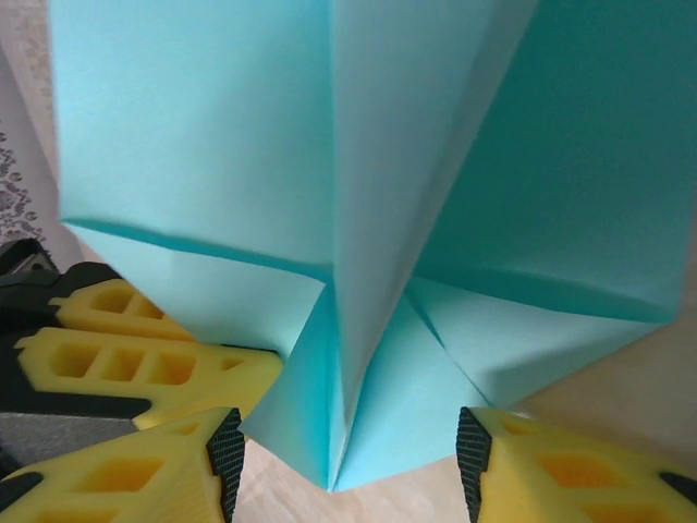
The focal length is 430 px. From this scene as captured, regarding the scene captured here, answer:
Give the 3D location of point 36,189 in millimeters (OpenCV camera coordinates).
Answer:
(-463, -114, 628)

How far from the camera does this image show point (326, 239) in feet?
0.297

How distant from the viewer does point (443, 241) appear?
0.085 metres

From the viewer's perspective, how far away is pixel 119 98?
0.072 meters

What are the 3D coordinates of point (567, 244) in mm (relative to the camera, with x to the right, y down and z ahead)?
(38, -4, 74)

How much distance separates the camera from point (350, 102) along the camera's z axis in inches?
2.71

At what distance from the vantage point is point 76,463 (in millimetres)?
68

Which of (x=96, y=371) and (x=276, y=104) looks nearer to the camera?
(x=276, y=104)

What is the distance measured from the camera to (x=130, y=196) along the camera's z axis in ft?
0.276

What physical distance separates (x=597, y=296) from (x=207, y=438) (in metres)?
0.073

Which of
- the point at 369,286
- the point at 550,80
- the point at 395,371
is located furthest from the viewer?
the point at 395,371

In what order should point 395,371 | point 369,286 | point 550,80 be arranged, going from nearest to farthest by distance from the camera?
1. point 550,80
2. point 369,286
3. point 395,371

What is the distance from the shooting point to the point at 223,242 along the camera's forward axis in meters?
0.091

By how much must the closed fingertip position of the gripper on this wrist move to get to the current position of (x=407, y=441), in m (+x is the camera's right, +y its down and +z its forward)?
(0.016, 0.014, 0.028)

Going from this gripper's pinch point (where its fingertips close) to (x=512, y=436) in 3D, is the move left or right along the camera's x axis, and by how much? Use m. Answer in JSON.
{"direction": "right", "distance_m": 0.028}

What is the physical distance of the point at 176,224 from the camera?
8.9 cm

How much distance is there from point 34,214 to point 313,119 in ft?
2.362

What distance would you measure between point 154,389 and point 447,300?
72mm

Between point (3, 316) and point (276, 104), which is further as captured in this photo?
point (3, 316)

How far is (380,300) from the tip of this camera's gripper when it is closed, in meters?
0.030

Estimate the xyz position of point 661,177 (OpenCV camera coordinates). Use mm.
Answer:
(46, -13, 62)

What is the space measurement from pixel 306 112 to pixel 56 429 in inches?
3.43

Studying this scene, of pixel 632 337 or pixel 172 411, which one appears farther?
pixel 172 411

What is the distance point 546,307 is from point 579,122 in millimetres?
34

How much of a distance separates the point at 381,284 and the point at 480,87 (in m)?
0.039

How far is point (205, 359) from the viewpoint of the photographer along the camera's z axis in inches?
4.43

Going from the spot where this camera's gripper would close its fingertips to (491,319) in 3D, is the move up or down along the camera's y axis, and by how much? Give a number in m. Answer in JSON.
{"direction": "up", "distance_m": 0.024}
